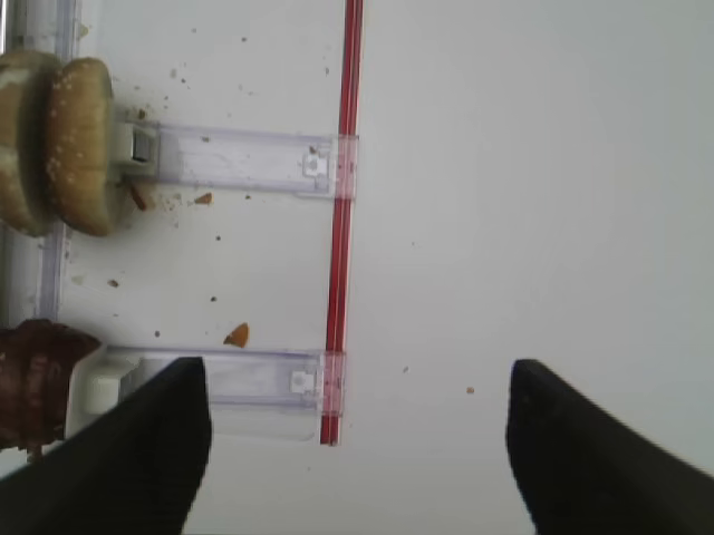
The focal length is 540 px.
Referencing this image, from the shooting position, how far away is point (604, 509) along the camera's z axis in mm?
78

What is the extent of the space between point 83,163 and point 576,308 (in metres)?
0.287

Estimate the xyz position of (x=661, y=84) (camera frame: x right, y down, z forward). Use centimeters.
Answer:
(18.9, -10.5, 34.6)

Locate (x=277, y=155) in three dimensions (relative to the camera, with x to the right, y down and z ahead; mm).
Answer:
(-50, -57, 325)

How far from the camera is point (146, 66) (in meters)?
0.318

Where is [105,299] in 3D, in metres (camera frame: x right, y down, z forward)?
(-0.147, 0.028, 0.317)

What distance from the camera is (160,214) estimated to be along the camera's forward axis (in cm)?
32.0

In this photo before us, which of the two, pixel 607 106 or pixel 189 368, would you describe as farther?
pixel 607 106

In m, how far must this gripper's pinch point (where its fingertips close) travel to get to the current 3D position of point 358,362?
0.215

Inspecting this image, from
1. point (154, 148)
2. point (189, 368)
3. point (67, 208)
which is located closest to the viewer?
point (189, 368)

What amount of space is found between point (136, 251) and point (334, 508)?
0.635 ft

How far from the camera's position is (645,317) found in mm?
348

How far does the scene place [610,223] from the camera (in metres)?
0.345

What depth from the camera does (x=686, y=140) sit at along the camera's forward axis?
34.8 centimetres

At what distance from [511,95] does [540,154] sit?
0.041 m

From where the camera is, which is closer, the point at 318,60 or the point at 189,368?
the point at 189,368

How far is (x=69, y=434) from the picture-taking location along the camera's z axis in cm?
26.3

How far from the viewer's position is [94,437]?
0.084 metres

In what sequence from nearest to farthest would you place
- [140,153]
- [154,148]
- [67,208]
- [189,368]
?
[189,368] < [67,208] < [140,153] < [154,148]

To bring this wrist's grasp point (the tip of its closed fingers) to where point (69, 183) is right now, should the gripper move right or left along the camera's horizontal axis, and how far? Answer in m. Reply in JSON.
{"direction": "left", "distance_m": 0.128}

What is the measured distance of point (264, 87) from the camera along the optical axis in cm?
32.4

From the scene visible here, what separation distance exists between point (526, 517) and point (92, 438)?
326 millimetres

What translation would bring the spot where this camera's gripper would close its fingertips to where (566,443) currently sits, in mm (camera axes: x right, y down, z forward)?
(34, -1, -29)

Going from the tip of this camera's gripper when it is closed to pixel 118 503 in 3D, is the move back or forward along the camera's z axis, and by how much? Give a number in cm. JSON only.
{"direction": "back", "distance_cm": 4.0}

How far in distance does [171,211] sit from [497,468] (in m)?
0.253

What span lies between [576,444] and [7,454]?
345 mm

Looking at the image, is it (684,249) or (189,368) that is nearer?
(189,368)
